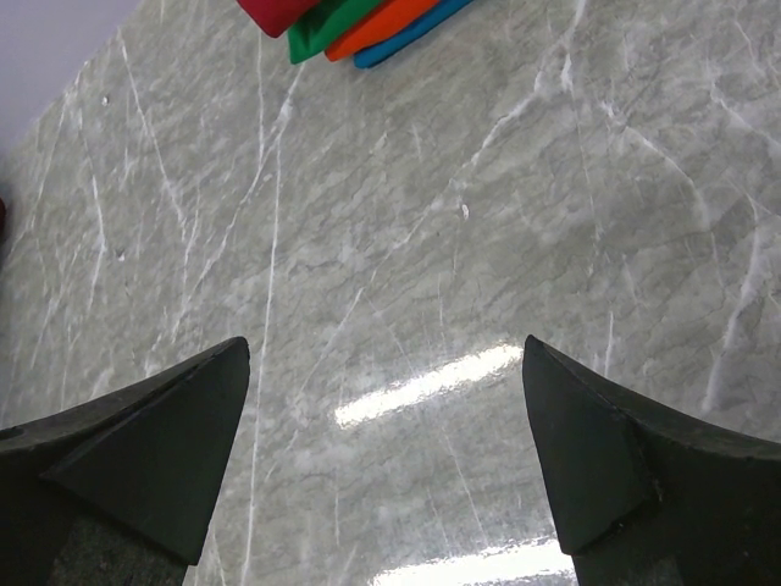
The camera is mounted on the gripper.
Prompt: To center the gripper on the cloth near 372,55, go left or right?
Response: left

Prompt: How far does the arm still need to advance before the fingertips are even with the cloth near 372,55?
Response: 9.8 in

